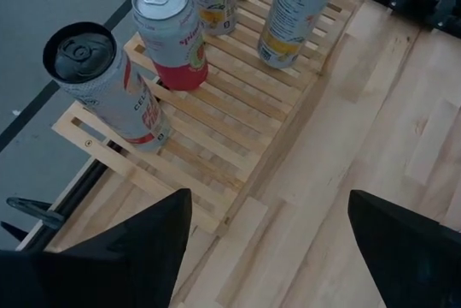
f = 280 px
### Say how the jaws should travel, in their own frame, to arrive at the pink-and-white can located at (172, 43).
left by 8.9 centimeters, up by 6.8 centimeters, forward by 20.8 centimeters

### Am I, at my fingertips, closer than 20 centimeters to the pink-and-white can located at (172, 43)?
no

